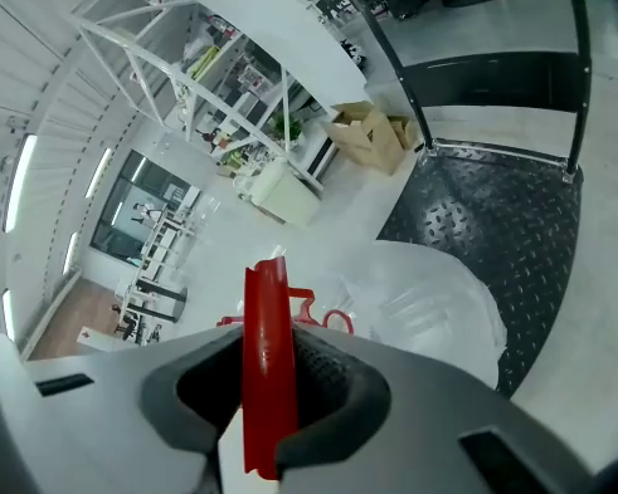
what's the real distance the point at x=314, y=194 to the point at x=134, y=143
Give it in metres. 5.749 m
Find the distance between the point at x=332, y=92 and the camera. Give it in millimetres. 911 mm
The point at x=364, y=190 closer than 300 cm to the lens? yes
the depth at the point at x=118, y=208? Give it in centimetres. 390.3 cm
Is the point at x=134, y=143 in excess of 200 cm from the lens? yes
